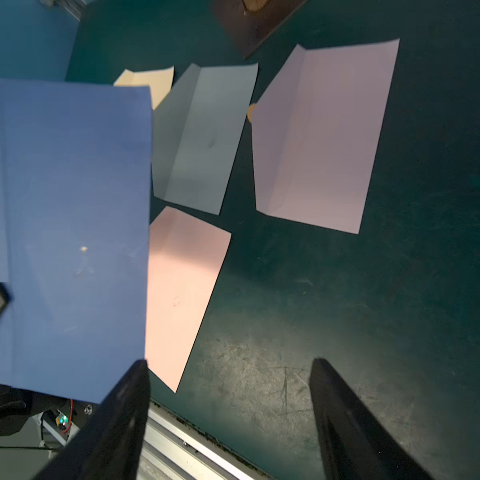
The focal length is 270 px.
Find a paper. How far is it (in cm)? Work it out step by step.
Position in the image: (318, 112)
Edge pixels: (295, 220), (332, 48)
Apparent size = √((332 - 295)² + (220 - 48)²) = 176 px
True size ≈ 21.8 cm
Depth = focal length · true size / apparent size = 270 · 21.8 / 176 = 33.4 cm
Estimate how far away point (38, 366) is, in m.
0.21
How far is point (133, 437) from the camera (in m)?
0.09
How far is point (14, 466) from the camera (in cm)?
50.8
